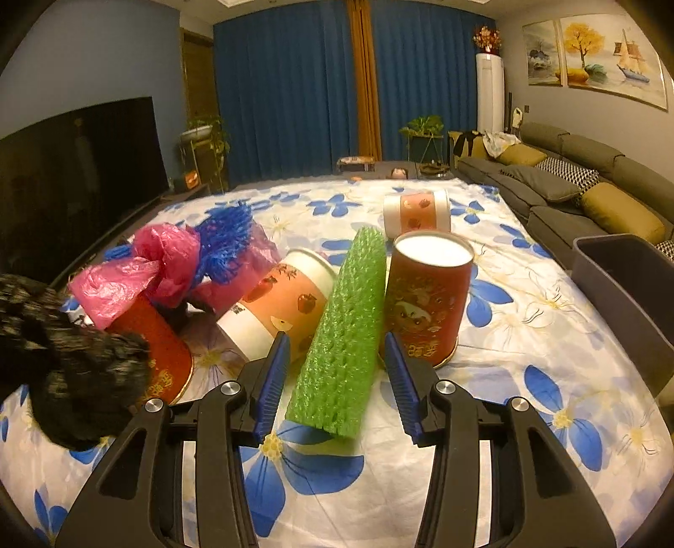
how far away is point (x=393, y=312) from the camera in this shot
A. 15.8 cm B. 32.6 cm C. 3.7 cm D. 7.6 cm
A.
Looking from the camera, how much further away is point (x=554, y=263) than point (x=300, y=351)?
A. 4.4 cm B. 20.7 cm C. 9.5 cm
C.
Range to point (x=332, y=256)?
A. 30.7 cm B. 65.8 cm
A.
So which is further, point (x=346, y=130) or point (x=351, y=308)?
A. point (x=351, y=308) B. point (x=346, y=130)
B.
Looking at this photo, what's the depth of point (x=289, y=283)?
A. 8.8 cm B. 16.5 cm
B.
